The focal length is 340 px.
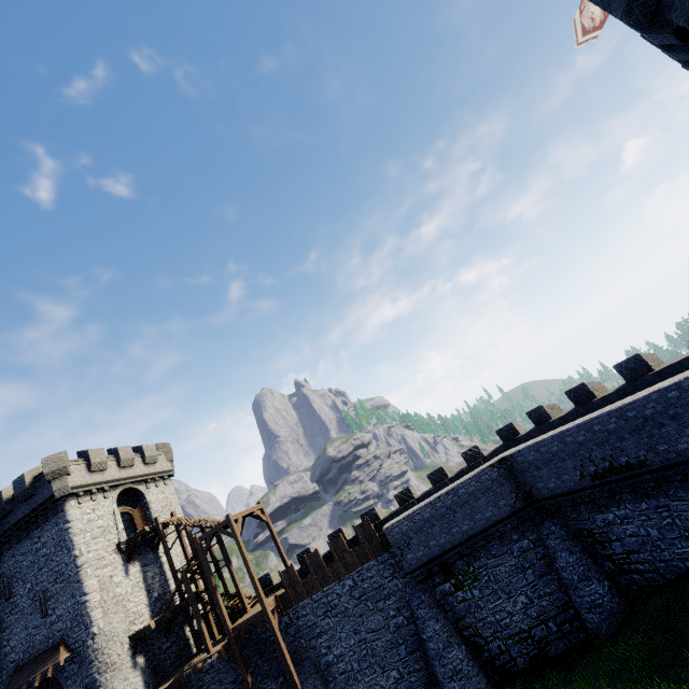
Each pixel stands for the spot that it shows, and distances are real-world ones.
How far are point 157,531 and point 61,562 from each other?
5.89 metres

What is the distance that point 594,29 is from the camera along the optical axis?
14.2 m

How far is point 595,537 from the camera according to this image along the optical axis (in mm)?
16797

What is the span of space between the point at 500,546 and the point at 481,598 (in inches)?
115

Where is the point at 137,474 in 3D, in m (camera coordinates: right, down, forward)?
(-18.43, 11.54, 30.64)

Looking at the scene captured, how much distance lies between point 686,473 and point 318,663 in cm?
2187

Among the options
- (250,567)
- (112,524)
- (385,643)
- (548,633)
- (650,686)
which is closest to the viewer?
(650,686)

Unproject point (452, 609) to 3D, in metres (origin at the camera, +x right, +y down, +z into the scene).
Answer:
(6.02, 14.76, 19.16)

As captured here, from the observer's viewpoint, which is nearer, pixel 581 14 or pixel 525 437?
pixel 581 14

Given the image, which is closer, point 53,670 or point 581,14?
point 581,14

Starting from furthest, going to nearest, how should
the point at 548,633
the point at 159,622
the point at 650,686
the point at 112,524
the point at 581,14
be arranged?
the point at 112,524
the point at 159,622
the point at 548,633
the point at 581,14
the point at 650,686

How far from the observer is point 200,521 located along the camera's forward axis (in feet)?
88.3

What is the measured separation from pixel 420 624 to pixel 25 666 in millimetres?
26459

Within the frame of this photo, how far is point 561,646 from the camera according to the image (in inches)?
683

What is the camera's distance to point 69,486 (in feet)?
82.9

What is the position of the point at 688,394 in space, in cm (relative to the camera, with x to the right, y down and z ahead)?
(1225, 178, 1227)

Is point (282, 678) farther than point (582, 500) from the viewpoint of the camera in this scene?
Yes

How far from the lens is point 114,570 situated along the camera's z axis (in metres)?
25.0

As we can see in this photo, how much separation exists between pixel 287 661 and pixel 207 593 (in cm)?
805

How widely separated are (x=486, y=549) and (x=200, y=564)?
793 inches

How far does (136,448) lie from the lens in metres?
32.4

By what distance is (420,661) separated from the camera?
19141 millimetres

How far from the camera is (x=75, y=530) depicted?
24.5 metres
